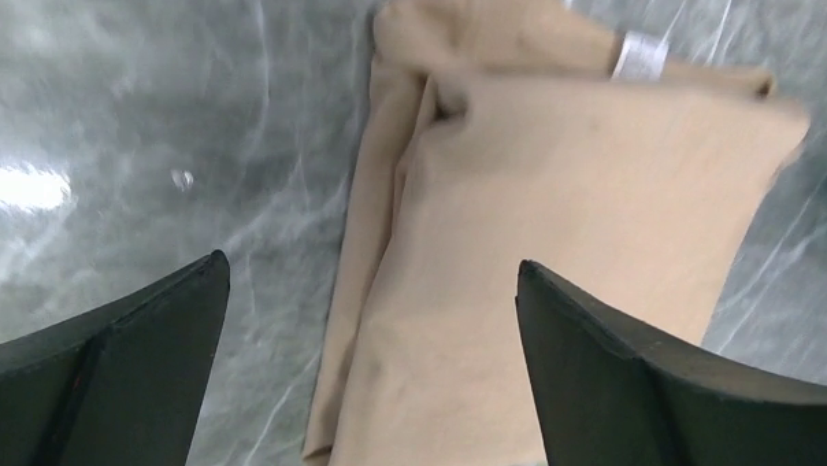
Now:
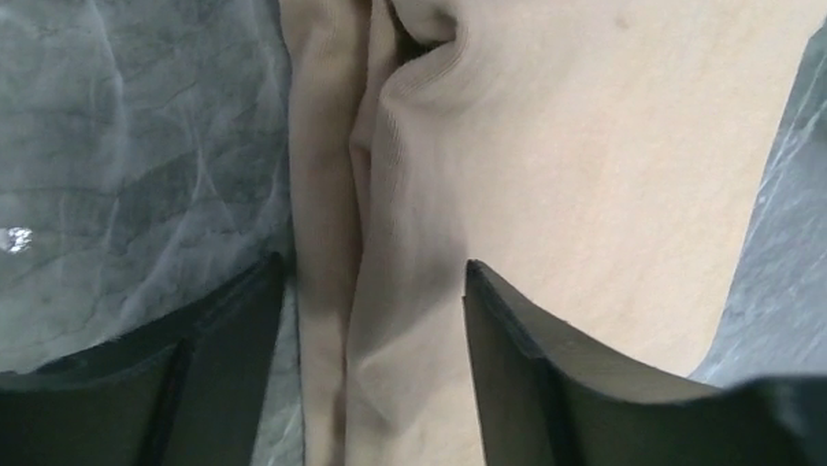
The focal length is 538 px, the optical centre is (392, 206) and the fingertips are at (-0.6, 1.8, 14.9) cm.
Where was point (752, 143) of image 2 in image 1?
[718, 243]
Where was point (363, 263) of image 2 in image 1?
[385, 254]
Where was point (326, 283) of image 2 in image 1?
[359, 261]
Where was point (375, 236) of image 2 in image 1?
[397, 237]
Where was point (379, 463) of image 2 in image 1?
[367, 398]
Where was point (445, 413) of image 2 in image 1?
[423, 382]
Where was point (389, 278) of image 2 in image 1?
[400, 269]
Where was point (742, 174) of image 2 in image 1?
[708, 267]
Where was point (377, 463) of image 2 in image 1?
[365, 397]
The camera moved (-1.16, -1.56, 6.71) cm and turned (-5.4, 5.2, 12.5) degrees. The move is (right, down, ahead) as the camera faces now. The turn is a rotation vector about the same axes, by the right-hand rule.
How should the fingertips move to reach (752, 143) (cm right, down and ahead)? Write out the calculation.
Match in image 1: (718, 243)
Lens distortion: small
Corrected for the turn = (718, 243) rotated by (5.4, -5.2, -12.5) degrees = (651, 129)
Shift in x = 651 - 752 = -101 px
Pixels from centre = 651 - 392 = 259 px
Depth = (focal length · move right - pixels from centre · move ahead) / shift = (538 · (-1.16) - 259 · 6.71) / (-101) = (-624.08 - 1737.89) / (-101) = -2361.97 / (-101) = 23.4 cm
Right of the camera ≈ 15.9 cm
Down from the camera ≈ -2.8 cm
From the fingertips = (right, down, depth) - fingertips = (15.9, -2.8, 23.4) - (-0.6, 1.8, 14.9) = (16.5, -4.6, 8.5) cm
Would the fingertips close on that exact spot? no
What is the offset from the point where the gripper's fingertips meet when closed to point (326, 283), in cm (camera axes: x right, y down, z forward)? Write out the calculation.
Match in image 1: (359, 261)
Lens distortion: small
Corrected for the turn = (359, 261) rotated by (5.4, -5.2, -12.5) degrees = (318, 222)
Shift in y = 222 - 283 = -61 px
Pixels from centre = 222 - 206 = 16 px
Depth = (focal length · move down - pixels from centre · move ahead) / shift = (538 · (-1.56) - 16 · 6.71) / (-61) = (-839.28 - 107.36) / (-61) = -946.64 / (-61) = 15.5 cm
Right of the camera = (x - centre x) · depth / focal length = (326 - 392) · 15.5 / 538 = -1.9 cm
Down from the camera = (y - centre y) · depth / focal length = (283 - 206) · 15.5 / 538 = 2.2 cm
From the fingertips = (right, down, depth) - fingertips = (-1.9, 2.2, 15.5) - (-0.6, 1.8, 14.9) = (-1.3, 0.4, 0.6) cm
Would the fingertips close on that exact spot? yes
